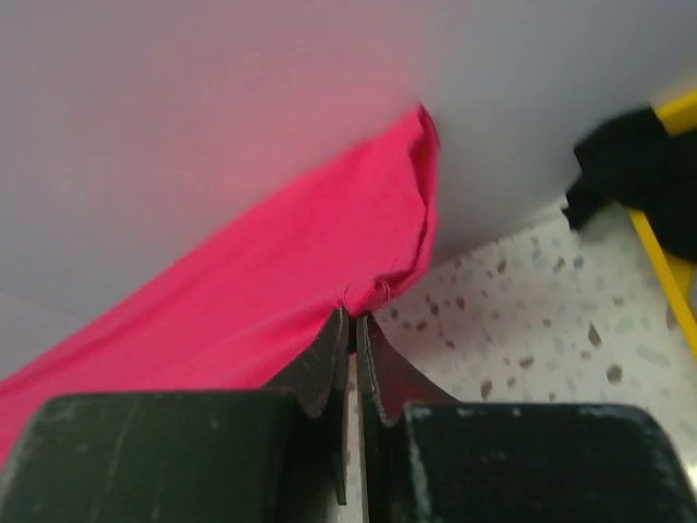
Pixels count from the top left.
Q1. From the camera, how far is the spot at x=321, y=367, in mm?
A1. 93

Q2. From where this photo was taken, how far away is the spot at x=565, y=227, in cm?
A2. 53.6

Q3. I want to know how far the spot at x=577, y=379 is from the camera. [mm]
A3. 455

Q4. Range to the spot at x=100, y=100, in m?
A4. 0.434

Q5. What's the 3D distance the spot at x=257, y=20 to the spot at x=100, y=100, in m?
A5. 0.192

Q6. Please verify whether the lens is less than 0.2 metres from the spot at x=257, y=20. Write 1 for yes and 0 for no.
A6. 0

